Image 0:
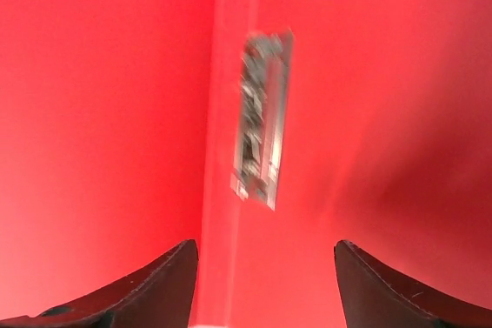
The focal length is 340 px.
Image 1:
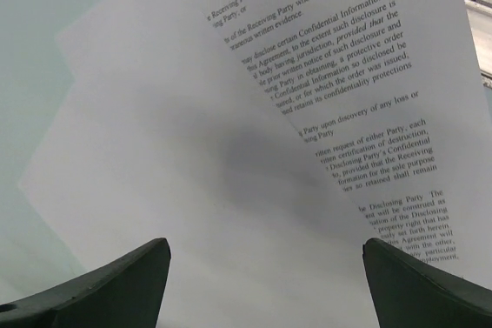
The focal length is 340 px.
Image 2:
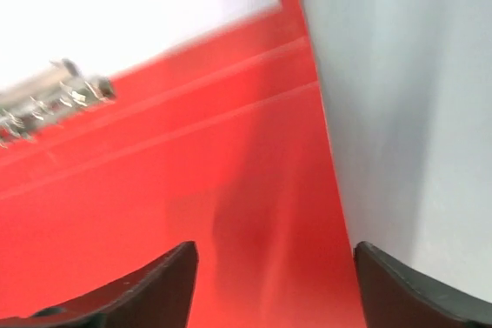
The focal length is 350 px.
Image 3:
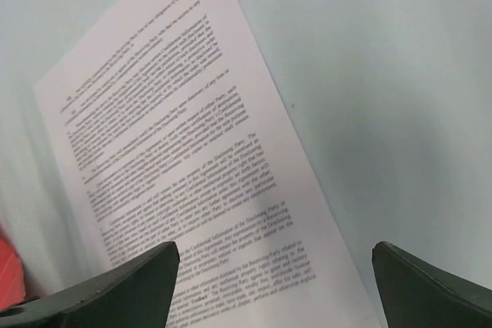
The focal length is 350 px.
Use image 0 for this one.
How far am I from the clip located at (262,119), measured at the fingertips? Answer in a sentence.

Measured at the fingertips, my distance to the clip located at (262,119) is 3.3in.

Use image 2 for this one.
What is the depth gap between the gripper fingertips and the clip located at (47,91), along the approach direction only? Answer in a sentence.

The fingertips would draw level with the clip located at (47,91) after a forward move of 4.2in.

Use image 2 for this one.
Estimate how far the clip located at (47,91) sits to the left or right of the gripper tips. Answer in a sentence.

The horizontal offset in the image from the tool tip to the clip located at (47,91) is 5.3in left.

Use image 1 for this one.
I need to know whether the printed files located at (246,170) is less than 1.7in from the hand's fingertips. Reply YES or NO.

NO.

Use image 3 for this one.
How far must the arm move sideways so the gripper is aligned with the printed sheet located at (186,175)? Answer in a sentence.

The left/right gap between the gripper fingers and the printed sheet located at (186,175) measures 2.4in left.

